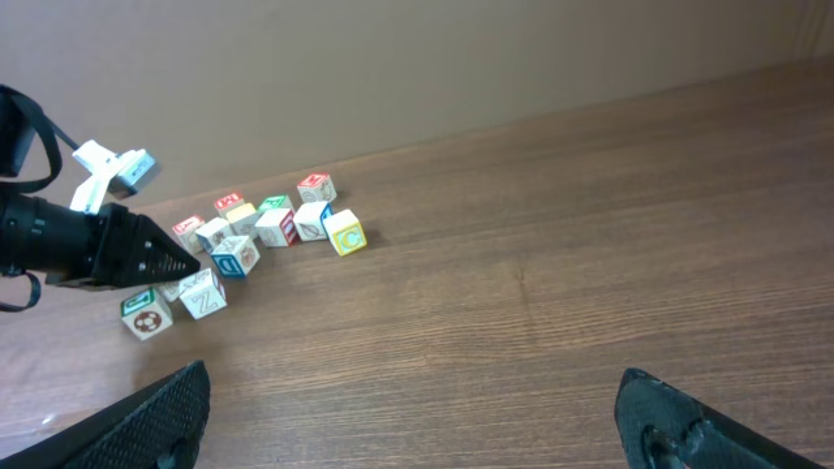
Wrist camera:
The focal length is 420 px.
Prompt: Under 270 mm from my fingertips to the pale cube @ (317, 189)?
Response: No.

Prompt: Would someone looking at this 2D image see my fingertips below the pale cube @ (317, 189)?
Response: Yes.

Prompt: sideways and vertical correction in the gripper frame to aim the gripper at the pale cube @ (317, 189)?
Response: Left by 114 mm; down by 87 mm.

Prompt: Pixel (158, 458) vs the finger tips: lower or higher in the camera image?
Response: Lower.

